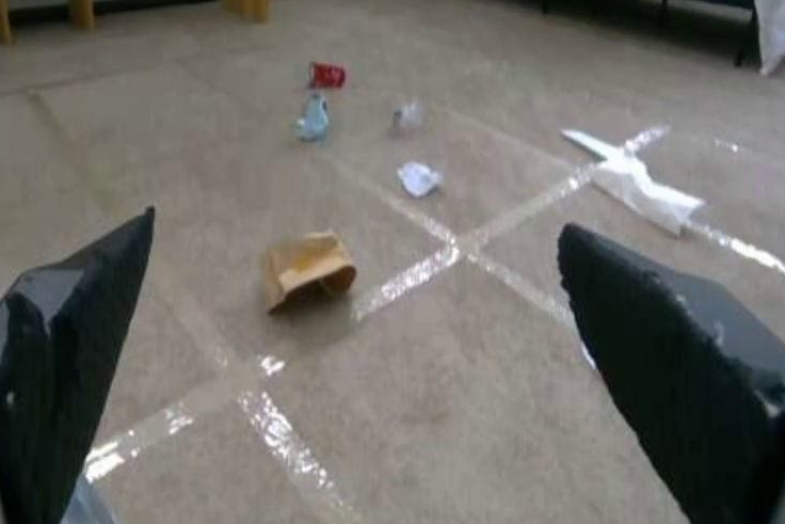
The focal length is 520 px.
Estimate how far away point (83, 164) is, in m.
1.29
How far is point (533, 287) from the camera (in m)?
1.00
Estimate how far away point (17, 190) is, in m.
1.17
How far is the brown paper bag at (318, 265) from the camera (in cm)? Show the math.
Physical size ≈ 15.2 cm
Edge pixels: (264, 279), (350, 257)
Size in pixels = √((350 - 264)² + (279 - 257)²) = 89 px
Depth = focal length × physical size / size in pixels = 520 × 15.2 / 89 = 88.8 cm
